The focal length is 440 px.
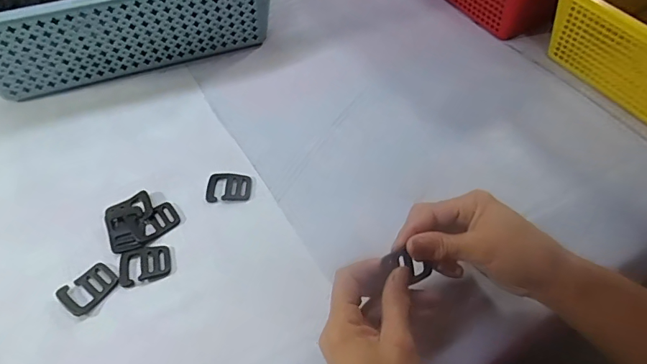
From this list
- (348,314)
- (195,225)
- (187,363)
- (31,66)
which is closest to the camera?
(348,314)

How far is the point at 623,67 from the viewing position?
18.21 inches

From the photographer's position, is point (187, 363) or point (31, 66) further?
point (31, 66)

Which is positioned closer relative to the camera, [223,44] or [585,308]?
[585,308]

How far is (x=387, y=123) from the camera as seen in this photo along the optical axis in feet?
1.612

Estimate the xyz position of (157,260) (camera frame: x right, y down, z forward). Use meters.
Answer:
(-0.147, 0.069, 0.389)

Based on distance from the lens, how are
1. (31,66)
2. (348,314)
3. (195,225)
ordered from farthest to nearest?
(31,66) > (195,225) > (348,314)

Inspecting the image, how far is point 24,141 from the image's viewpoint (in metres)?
0.476

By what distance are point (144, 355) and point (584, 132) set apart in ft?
1.577

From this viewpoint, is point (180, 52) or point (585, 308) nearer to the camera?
point (585, 308)

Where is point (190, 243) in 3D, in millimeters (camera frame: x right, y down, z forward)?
(-121, 56, 400)

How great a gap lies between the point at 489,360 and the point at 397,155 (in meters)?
0.217

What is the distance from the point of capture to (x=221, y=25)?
0.524 meters

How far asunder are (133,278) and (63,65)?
0.272 m

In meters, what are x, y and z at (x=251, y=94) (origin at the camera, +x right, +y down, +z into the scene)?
(-0.085, -0.103, 0.519)

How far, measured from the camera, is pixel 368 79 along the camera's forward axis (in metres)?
0.519

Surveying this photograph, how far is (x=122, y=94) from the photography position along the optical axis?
524 mm

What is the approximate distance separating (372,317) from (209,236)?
0.169 meters

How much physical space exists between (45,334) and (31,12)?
0.301 m

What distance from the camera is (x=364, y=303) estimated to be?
33.4 centimetres

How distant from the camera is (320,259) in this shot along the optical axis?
390 mm

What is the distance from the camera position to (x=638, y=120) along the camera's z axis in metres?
0.475

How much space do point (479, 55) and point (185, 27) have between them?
0.360m
